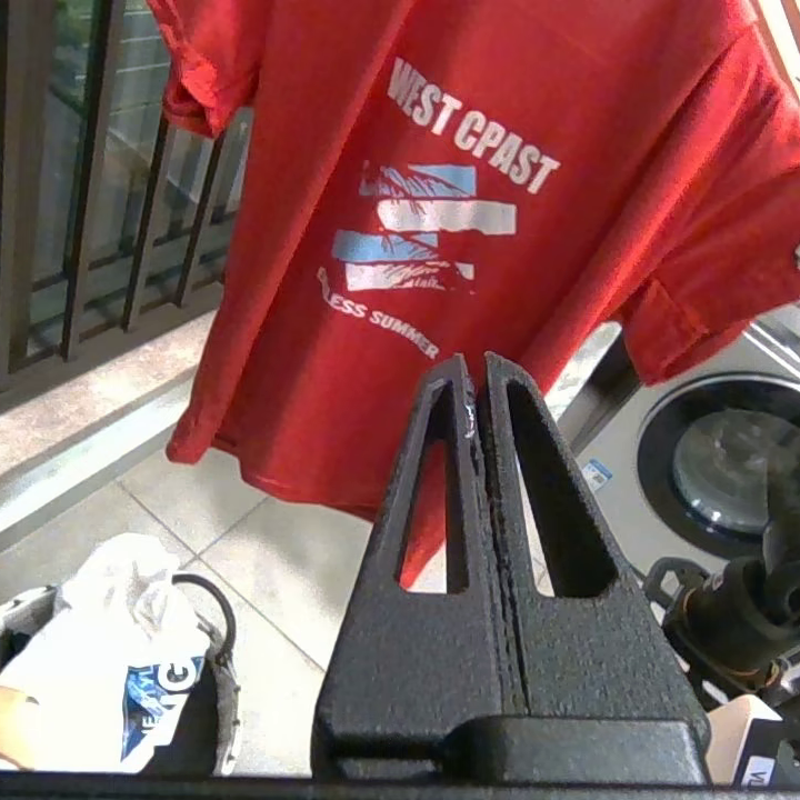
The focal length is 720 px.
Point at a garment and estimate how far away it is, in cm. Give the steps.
Pixel: (558, 203)
Endpoints: (229, 258), (792, 258)
Span in the image = 792 - 229 = 563 px
Real span ≈ 43.1 cm
Distance = focal length × real span / span in the image = 720 × 43.1 / 563 = 55.1 cm
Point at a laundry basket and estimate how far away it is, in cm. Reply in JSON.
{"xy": [202, 751], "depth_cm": 93.1}
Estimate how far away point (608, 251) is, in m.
0.50
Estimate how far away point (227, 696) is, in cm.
95.5
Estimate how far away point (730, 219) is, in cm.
48.7
